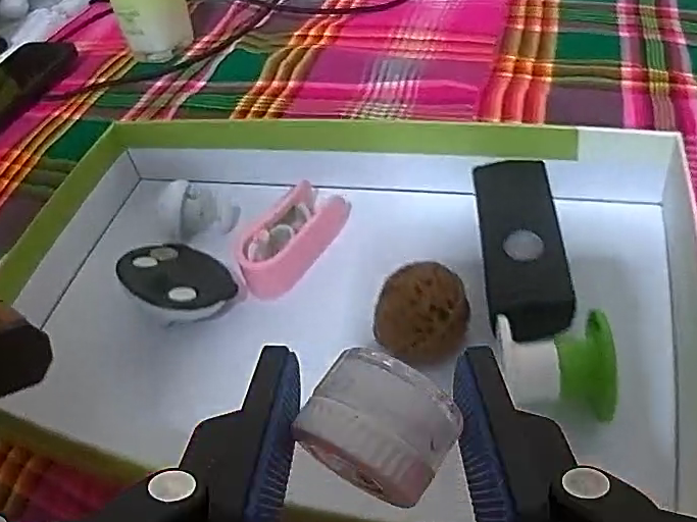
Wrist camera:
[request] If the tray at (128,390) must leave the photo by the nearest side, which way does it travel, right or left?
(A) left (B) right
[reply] (A) left
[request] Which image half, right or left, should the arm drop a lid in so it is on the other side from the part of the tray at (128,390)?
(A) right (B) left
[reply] (A) right
